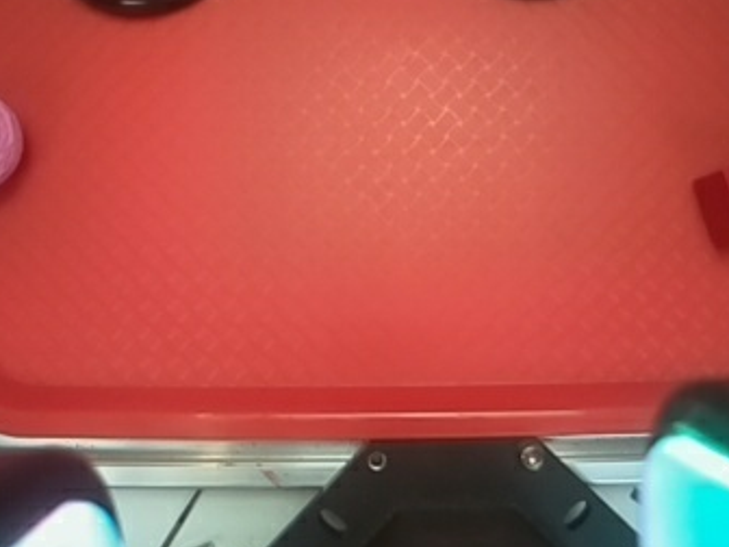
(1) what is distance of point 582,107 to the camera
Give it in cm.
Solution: about 31.2 cm
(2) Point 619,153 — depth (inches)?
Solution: about 12.2 in
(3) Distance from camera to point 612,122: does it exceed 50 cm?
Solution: no
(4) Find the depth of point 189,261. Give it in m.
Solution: about 0.314 m
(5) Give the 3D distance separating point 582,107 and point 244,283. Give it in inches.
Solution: about 6.6 in
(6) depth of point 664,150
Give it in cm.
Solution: about 31.0 cm
